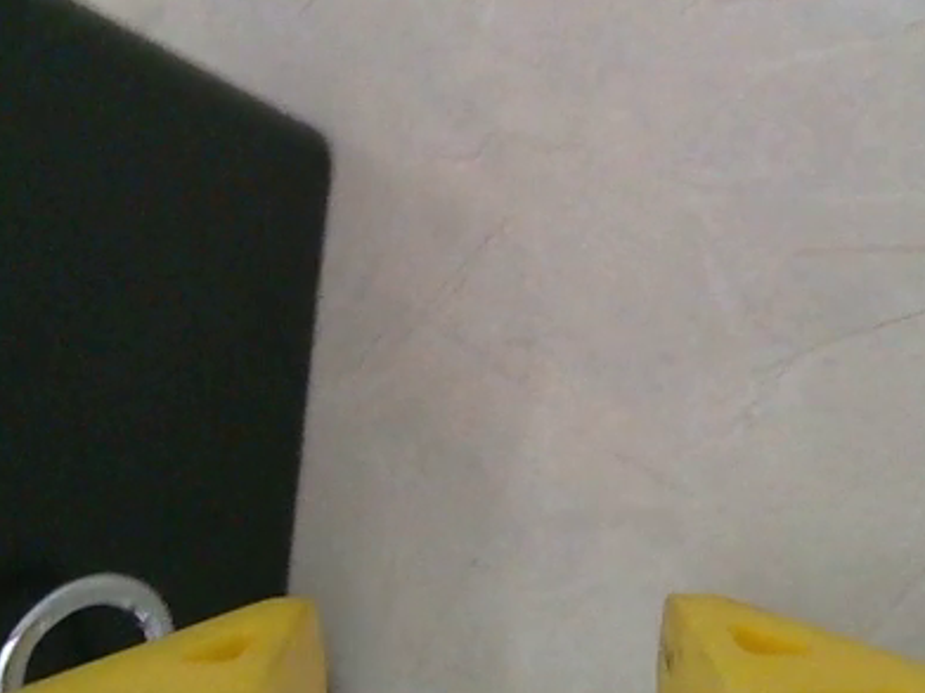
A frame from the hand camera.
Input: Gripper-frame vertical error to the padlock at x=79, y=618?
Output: Down 1.4in
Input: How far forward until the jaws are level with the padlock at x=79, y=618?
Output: Approximately 1.5in
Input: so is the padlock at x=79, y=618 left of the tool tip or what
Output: Yes
